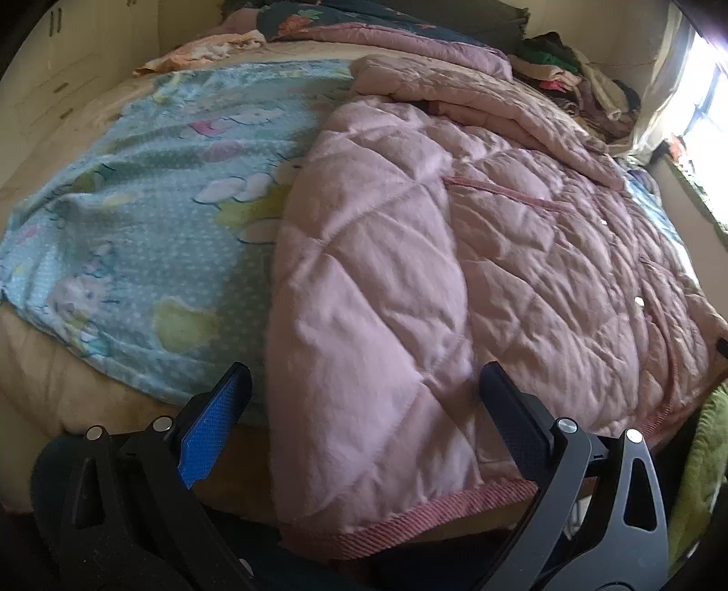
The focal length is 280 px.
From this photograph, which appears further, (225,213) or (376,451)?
(225,213)

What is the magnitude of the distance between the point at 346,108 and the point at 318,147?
0.270ft

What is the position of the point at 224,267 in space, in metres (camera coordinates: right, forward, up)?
(-0.072, 0.132, 0.012)

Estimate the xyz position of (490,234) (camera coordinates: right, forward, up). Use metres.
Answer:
(0.068, 0.138, 0.030)

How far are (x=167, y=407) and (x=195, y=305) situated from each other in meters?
0.051

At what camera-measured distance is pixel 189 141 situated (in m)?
0.202

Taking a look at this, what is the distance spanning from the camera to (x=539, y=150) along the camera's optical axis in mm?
282

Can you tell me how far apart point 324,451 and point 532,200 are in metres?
0.193

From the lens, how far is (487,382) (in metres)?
0.098

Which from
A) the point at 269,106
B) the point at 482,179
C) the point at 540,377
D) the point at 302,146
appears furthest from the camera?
the point at 269,106

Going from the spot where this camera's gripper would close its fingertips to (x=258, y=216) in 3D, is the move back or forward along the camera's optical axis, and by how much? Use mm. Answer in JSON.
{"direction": "forward", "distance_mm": 23}

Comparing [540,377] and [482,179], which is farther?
[482,179]

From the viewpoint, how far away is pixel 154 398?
0.092 m

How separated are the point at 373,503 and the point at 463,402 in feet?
0.173

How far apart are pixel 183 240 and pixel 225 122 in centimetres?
17.4

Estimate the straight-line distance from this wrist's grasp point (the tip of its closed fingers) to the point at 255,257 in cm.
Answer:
7.7

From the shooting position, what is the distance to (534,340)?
110 millimetres

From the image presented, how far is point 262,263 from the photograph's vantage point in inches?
5.39

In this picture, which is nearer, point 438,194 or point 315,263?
point 315,263

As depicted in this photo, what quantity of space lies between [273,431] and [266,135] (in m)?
0.239

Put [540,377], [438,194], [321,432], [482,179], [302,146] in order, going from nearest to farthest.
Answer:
[321,432] → [540,377] → [438,194] → [482,179] → [302,146]

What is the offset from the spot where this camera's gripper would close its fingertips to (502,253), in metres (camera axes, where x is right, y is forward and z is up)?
(0.073, 0.003, 0.054)

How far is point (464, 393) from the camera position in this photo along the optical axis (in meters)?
0.102

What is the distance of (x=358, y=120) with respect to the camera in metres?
0.189

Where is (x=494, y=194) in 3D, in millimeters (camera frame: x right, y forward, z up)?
(83, 158, 61)

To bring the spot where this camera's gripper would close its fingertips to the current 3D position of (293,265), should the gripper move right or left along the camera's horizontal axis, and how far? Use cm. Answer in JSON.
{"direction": "left", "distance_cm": 2.9}

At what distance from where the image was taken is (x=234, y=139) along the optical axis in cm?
20.8
